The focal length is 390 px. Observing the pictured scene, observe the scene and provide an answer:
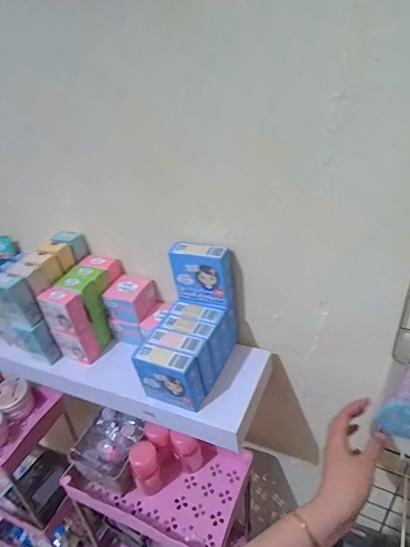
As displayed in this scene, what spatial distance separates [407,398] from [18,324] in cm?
56.7

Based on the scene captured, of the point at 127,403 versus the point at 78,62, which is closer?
the point at 78,62

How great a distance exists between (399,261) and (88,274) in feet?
1.515

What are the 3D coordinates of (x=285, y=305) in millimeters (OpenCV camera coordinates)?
(117, 46, 565)

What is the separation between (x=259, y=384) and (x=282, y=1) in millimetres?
466

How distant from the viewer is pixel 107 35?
0.511 metres

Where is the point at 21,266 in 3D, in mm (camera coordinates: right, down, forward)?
(-275, -10, 587)

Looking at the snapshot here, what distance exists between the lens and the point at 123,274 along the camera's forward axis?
2.179 ft

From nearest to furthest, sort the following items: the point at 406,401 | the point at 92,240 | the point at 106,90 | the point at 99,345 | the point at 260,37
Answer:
the point at 260,37 → the point at 406,401 → the point at 106,90 → the point at 99,345 → the point at 92,240

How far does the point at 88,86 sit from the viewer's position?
53.2 centimetres

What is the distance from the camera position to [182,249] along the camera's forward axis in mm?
565

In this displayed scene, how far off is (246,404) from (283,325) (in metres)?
0.126

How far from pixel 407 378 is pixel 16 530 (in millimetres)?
1112

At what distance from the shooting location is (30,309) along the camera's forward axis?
1.950 feet

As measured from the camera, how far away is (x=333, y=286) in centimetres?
53.8

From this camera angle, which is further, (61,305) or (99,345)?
(99,345)

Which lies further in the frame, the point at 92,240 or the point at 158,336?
the point at 92,240

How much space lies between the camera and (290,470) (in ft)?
2.414

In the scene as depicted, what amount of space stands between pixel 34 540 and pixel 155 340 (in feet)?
2.896

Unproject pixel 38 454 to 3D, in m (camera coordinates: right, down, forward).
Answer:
(-0.409, 0.444, 0.962)

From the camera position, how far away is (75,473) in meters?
0.692

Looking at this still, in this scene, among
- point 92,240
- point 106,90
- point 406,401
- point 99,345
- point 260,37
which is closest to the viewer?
point 260,37

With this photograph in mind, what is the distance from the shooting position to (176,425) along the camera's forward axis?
0.557m
